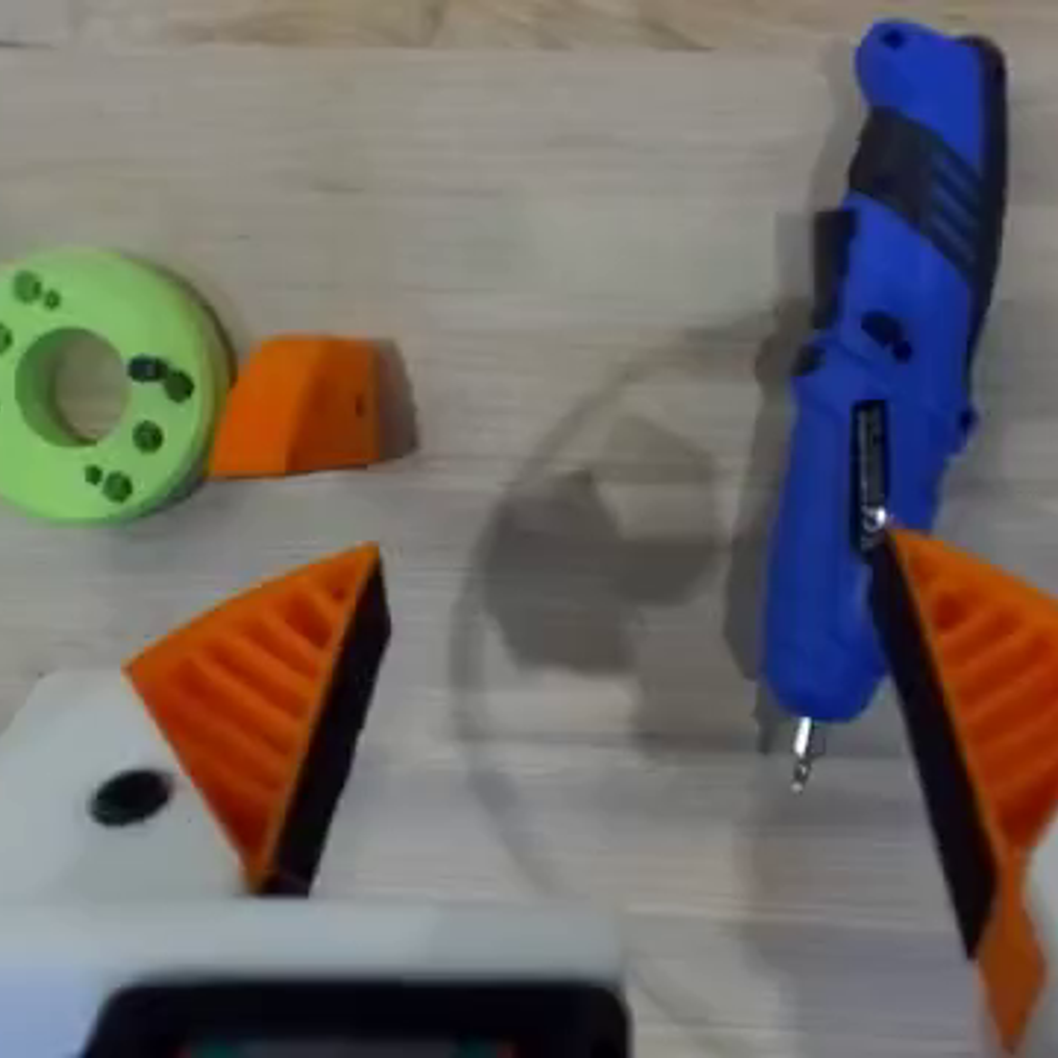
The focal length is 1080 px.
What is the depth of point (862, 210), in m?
0.309
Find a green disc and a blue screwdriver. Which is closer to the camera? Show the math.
Green disc: at (66, 292), depth ≈ 33.9 cm
Blue screwdriver: at (906, 245), depth ≈ 30.4 cm
Compare the depths: 30.4 < 33.9
Closer to the camera: blue screwdriver
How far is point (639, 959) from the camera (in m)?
0.367
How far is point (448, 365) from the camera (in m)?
0.353
